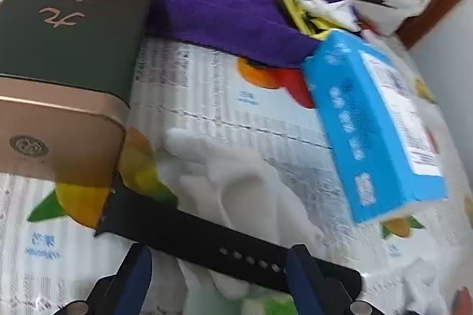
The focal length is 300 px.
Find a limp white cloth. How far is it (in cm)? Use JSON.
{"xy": [227, 186], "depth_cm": 13.3}
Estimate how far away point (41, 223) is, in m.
0.124
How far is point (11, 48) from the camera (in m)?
0.089
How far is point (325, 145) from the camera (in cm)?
23.7
